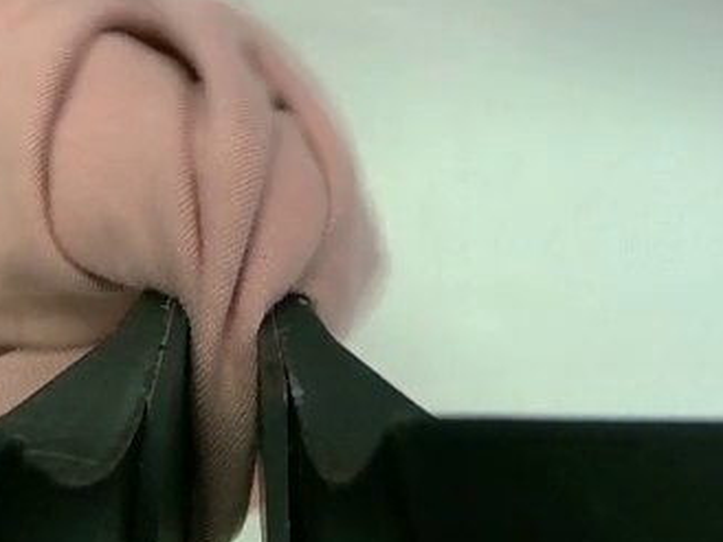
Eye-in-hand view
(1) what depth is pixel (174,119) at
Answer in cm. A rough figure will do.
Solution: 13
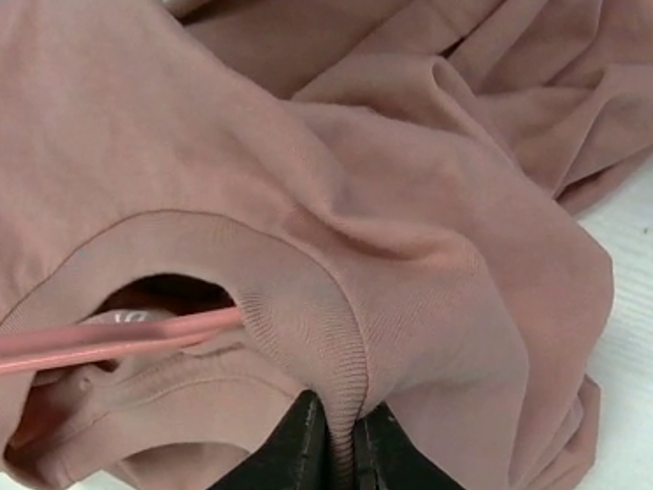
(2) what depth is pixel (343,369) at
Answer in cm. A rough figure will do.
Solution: 13
